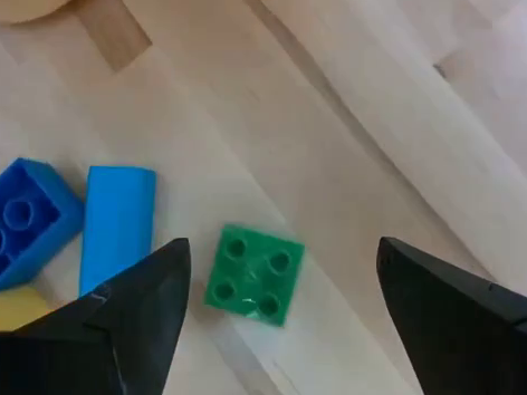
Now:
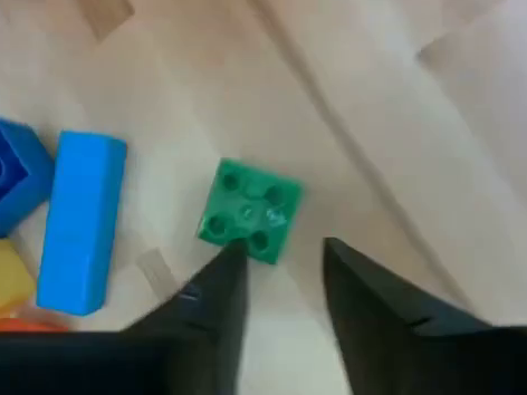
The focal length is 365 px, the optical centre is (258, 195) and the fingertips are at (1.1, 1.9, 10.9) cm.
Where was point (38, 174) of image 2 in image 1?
[70, 213]
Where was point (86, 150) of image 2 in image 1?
[118, 183]
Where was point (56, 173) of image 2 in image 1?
[87, 210]
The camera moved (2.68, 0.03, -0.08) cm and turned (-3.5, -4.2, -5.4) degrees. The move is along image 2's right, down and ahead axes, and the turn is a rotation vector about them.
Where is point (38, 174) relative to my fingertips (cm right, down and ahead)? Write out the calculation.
Same point in image 1: (70, 213)
Lens distortion: small
Without the rotation = (70, 213) rotated by (3.5, 4.2, 5.4) degrees = (103, 175)
Parallax in x = 103 - 38 = 65 px
Pixels from centre = 103 - 258 = -155 px
Depth = (focal length × move right - pixels from centre × move ahead) / parallax = (365 × 2.68 - (-155) × (-0.08)) / 65 = (978.2 - 12.4) / 65 = 965.8 / 65 = 14.9 cm
Right of the camera = (x - centre x) × depth / focal length = (38 - 258) × 14.9 / 365 = -9.0 cm
Down from the camera = (y - centre y) × depth / focal length = (174 - 195) × 14.9 / 365 = -0.9 cm
Offset = (right, down, depth) - fingertips = (-9.0, -0.9, 14.9) - (1.1, 1.9, 10.9) = (-10.1, -2.8, 4.0) cm
Would the fingertips close on that exact spot? no
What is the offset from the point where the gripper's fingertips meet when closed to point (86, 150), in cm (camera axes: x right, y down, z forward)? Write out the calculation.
Same point in image 1: (118, 183)
Lens distortion: small
Without the rotation = (118, 183) rotated by (3.5, 4.2, 5.4) degrees = (150, 150)
Parallax in x = 150 - 86 = 64 px
Pixels from centre = 150 - 258 = -108 px
Depth = (focal length × move right - pixels from centre × move ahead) / parallax = (365 × 2.68 - (-108) × (-0.08)) / 64 = (978.2 - 8.64) / 64 = 969.56 / 64 = 15.1 cm
Right of the camera = (x - centre x) × depth / focal length = (86 - 258) × 15.1 / 365 = -7.1 cm
Down from the camera = (y - centre y) × depth / focal length = (150 - 195) × 15.1 / 365 = -1.9 cm
Offset = (right, down, depth) - fingertips = (-7.1, -1.9, 15.1) - (1.1, 1.9, 10.9) = (-8.2, -3.8, 4.2) cm
Would the fingertips close on that exact spot? no
